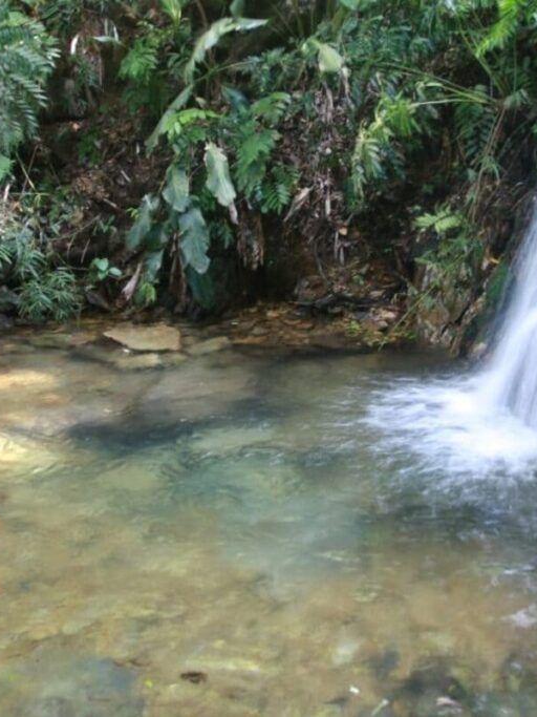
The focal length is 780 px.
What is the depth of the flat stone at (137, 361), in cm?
584.0
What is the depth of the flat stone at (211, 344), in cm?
619.1
